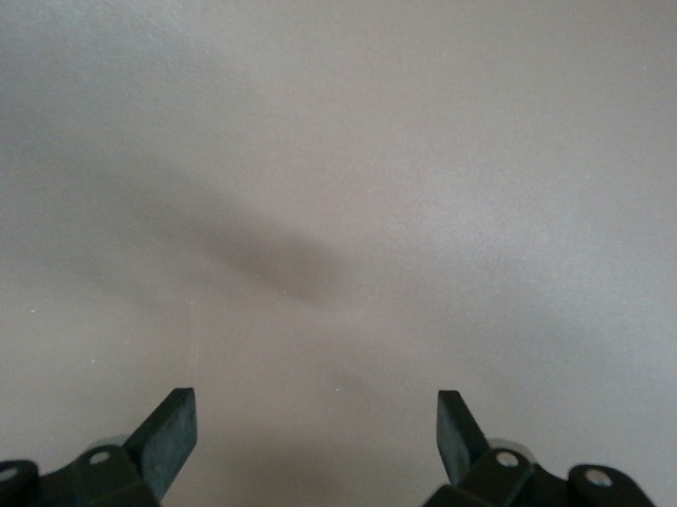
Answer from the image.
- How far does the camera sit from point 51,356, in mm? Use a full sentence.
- The range from the camera to point 51,356 is 234 mm.
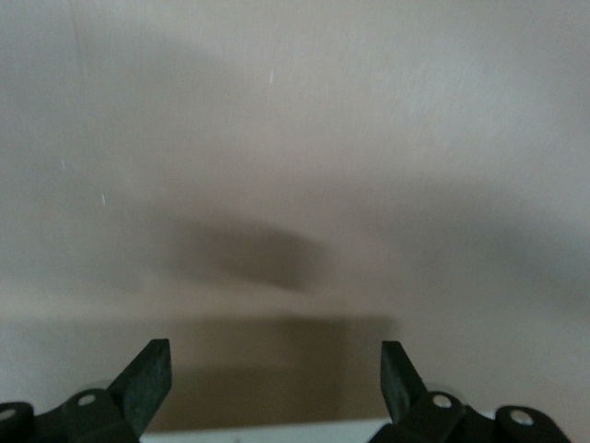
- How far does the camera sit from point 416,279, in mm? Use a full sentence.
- The range from the camera to point 416,279 is 219 mm.
